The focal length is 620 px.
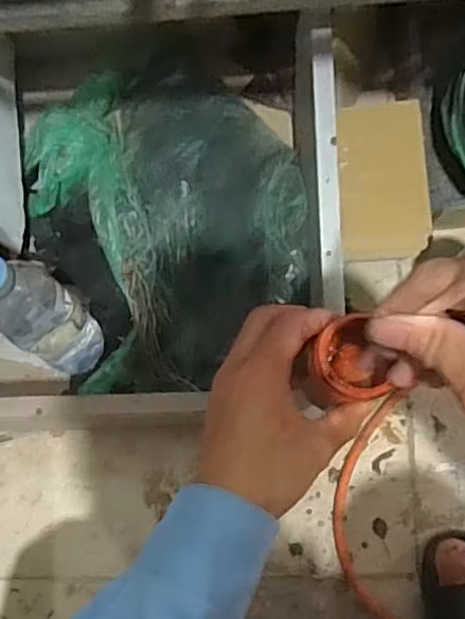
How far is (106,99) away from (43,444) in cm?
36.9

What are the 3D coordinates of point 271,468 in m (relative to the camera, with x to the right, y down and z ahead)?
(0.021, 0.088, 0.334)

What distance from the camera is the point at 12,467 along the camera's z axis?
641mm

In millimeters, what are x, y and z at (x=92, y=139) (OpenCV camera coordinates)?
(-145, -170, 655)

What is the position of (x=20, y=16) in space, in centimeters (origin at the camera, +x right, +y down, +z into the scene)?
(-16.7, -22.4, 50.6)

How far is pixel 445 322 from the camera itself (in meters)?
0.282

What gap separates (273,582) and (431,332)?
0.433m

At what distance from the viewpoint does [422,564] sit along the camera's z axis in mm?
624

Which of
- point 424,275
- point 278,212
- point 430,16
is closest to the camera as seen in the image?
point 424,275

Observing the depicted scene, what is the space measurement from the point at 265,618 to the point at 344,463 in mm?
181

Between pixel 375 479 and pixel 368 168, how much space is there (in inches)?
12.41

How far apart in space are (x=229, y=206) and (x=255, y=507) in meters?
0.346

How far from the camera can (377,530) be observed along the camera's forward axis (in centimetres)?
63.1

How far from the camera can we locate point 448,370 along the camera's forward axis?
27.4 cm

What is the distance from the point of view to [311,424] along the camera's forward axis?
352 mm

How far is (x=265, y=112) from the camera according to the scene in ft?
2.357

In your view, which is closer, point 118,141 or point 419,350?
point 419,350

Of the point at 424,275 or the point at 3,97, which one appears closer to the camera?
the point at 424,275

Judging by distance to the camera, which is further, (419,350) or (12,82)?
(12,82)

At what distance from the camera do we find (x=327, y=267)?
0.538 metres

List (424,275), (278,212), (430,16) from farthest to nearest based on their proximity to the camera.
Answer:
1. (430,16)
2. (278,212)
3. (424,275)

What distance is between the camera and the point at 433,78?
0.721m

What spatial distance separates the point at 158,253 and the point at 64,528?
1.008 feet
